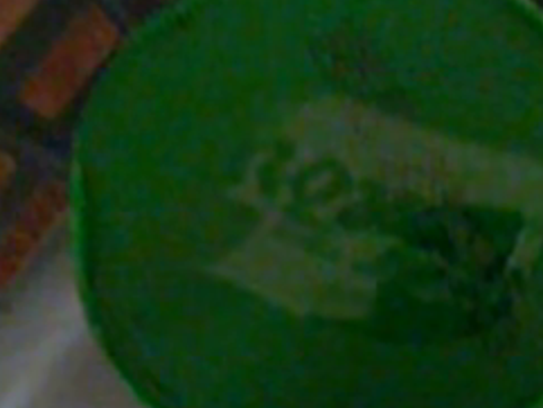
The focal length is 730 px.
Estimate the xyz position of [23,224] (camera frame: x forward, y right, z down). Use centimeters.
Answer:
(15.3, -5.1, 0.4)

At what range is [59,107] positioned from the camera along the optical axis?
0.141 meters

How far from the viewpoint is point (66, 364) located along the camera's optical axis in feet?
0.559

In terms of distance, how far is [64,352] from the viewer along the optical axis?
17.1 cm

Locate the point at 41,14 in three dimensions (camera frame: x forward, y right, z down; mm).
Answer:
(124, -38, -32)

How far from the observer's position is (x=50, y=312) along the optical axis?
0.170 meters

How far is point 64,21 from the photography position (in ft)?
0.420

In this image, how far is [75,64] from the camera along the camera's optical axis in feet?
0.451

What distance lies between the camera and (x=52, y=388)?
0.170 meters

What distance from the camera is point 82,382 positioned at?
0.170m

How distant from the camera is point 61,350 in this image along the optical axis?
0.560ft
